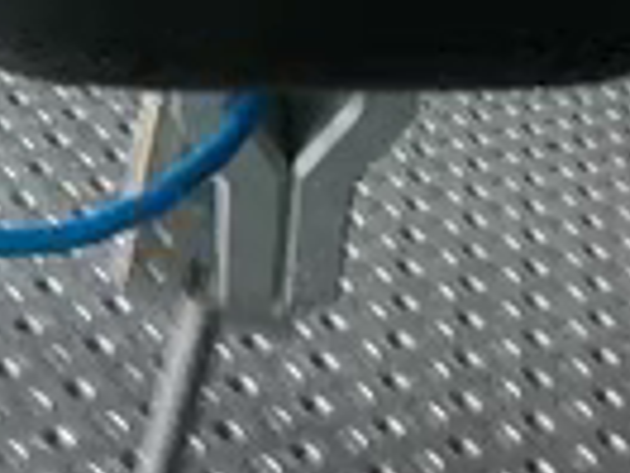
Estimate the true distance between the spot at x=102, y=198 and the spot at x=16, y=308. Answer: 6.7 cm
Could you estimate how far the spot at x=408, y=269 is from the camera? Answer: 45.6 cm
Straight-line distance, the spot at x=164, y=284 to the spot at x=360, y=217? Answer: 24.8 cm
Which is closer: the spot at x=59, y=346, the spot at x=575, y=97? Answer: The spot at x=59, y=346
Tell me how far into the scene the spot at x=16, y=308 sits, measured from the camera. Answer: 38.9 cm
